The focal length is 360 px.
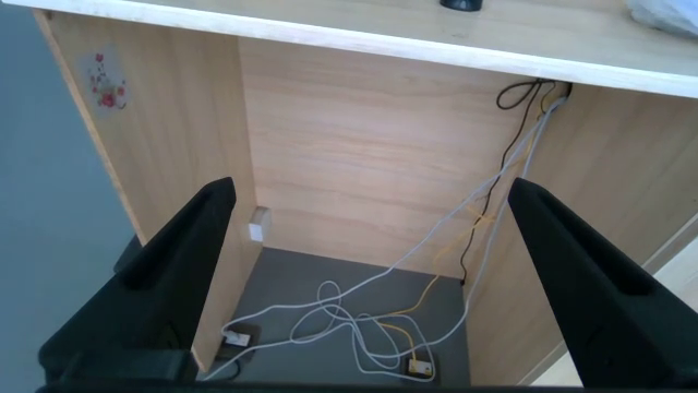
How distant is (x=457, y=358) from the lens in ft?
3.601

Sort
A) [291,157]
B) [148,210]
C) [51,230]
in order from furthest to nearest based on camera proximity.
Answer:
[51,230] > [291,157] > [148,210]

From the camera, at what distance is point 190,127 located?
2.233 feet

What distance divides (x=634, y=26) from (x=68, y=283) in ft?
5.149

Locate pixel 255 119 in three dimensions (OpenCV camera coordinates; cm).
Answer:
(-24.1, -22.1, 95.5)

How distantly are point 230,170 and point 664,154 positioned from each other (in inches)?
32.65

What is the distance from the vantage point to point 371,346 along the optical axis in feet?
3.627

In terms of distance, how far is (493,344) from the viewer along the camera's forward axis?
94.9 cm

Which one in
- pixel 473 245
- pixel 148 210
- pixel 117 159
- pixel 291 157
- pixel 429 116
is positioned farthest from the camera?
pixel 473 245

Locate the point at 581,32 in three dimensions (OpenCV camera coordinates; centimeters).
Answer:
(24.6, -18.2, 38.6)

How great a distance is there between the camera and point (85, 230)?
52.51 inches

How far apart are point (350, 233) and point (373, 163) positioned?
11.65 inches

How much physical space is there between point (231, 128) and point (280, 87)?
153mm

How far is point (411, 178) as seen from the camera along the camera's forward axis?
102.8cm

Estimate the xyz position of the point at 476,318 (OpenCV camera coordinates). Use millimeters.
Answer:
(379, 338, 1094)

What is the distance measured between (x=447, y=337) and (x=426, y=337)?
6.4 cm

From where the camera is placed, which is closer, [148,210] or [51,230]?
[148,210]

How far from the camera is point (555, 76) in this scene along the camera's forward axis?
1.036 feet

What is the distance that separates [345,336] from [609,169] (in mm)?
818

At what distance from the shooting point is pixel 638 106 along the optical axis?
567 millimetres

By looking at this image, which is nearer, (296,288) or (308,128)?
(308,128)

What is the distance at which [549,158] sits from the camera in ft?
2.634

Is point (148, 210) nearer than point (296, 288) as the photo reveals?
Yes
